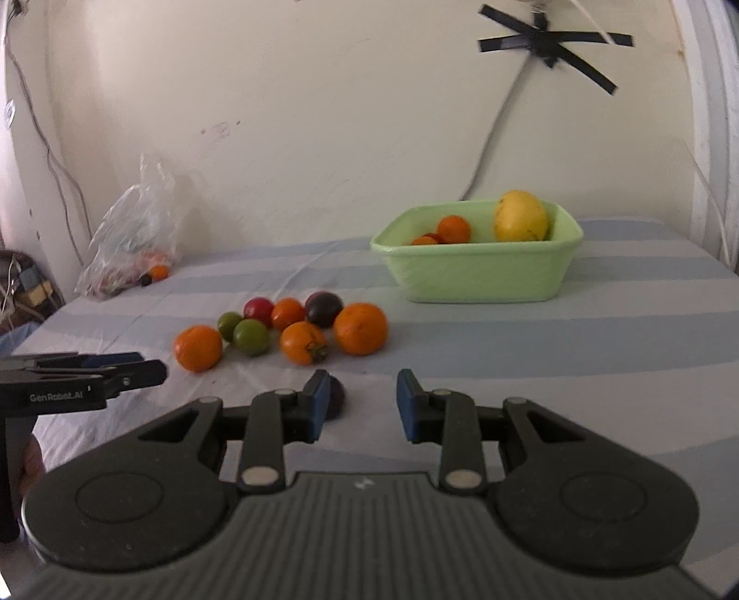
Let me know the depth of the spot at pixel [270, 314]. Answer in mm. 286mm
If you stretched a string from the spot at pixel [187, 300] straight to the spot at pixel [241, 252], how long would it be? Answer in mm. 184mm
For the log: distance between the spot at pixel [418, 129] and the spot at pixel [291, 230]? Answer in mm. 259mm
How far off is the spot at pixel [184, 229] from whoever took this picture? Answer in mm. 584mm
Of the spot at pixel [187, 300] and the spot at pixel [241, 252], which is a longer way from the camera? the spot at pixel [241, 252]
What's the distance from my viewpoint to the spot at pixel [291, 230]? Answer in mm. 548mm
How far back from the lens is the spot at pixel [245, 83]? Answer in mm. 433mm
Along the viewing direction, how far away is the spot at pixel [418, 129]? Answer in mm. 416mm
